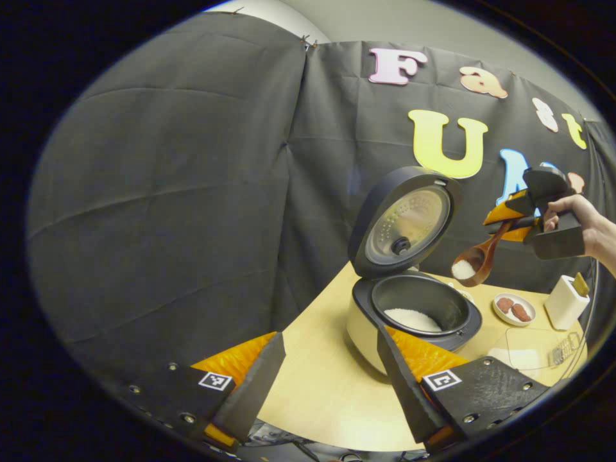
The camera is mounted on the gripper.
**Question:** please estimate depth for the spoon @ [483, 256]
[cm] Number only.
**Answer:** 30.4

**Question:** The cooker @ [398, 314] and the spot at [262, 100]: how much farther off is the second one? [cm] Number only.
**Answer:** 28.2

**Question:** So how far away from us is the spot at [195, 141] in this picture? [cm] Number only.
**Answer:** 55.7

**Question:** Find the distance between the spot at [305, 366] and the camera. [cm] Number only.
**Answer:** 34.0

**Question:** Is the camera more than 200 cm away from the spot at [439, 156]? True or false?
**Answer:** False

